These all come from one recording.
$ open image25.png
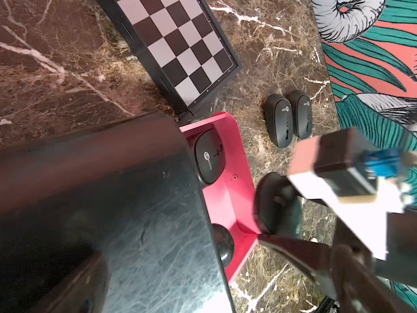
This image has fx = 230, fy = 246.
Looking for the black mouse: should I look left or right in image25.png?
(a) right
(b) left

a

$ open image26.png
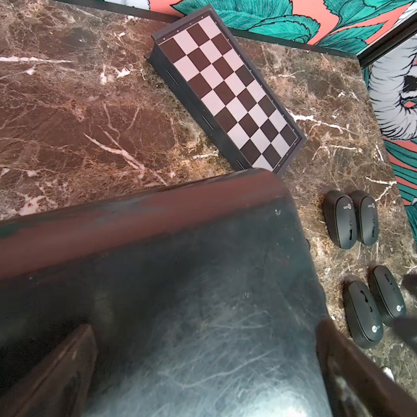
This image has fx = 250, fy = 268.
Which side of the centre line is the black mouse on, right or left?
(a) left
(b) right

b

